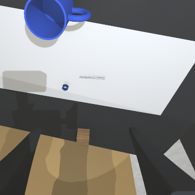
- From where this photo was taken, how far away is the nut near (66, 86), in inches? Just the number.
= 17.4
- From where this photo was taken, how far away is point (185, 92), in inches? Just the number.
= 18.4
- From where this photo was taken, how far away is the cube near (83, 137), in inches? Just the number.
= 20.9
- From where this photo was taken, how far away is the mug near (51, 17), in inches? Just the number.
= 13.3
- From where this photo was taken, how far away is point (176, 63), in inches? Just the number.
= 16.3
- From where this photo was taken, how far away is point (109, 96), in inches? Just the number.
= 18.7
